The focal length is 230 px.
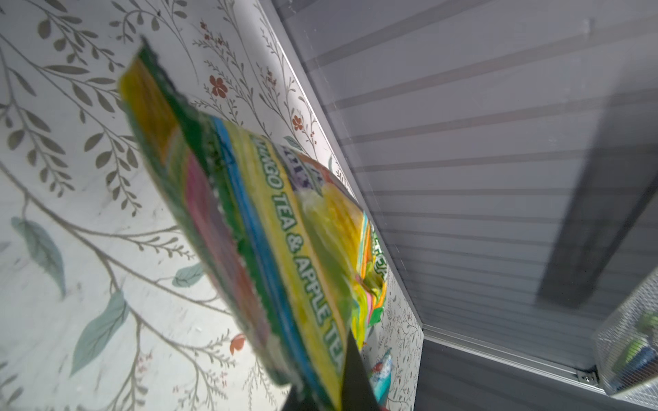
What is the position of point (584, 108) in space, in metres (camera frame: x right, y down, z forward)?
(0.247, -0.088, 0.223)

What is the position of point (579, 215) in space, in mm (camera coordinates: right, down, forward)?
(333, 13, 306)

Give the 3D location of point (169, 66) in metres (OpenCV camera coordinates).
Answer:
(-0.108, -0.088, 0.156)

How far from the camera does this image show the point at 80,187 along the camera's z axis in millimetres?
122

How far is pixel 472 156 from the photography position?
11.85 inches

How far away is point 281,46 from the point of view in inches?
9.54

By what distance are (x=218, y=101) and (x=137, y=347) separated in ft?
0.556

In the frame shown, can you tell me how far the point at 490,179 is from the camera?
12.46 inches

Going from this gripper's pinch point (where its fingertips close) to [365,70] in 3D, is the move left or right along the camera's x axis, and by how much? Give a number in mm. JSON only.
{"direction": "right", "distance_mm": 43}

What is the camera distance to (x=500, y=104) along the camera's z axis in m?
0.247

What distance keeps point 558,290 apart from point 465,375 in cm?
49.9

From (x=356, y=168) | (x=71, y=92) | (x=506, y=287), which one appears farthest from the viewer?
(x=506, y=287)

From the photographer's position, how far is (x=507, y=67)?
0.222 meters

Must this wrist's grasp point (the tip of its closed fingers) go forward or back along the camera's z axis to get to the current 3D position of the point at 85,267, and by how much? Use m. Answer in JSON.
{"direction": "forward", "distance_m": 0.029}

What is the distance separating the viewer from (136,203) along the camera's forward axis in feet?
0.466

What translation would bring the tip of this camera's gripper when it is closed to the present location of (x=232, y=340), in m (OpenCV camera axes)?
(-0.083, 0.059, 0.103)

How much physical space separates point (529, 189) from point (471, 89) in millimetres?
160

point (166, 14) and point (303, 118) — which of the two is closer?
point (166, 14)

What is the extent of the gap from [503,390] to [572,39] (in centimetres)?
89.6

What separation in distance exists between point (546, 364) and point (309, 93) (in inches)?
37.97

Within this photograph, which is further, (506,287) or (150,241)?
(506,287)

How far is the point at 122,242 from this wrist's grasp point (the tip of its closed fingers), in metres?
0.133

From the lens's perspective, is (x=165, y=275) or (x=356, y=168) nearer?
(x=165, y=275)

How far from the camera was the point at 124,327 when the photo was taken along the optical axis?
138mm

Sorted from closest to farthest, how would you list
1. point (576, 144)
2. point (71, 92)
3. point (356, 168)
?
point (71, 92) → point (576, 144) → point (356, 168)

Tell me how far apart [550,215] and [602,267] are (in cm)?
13.9

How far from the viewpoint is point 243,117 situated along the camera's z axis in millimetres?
203
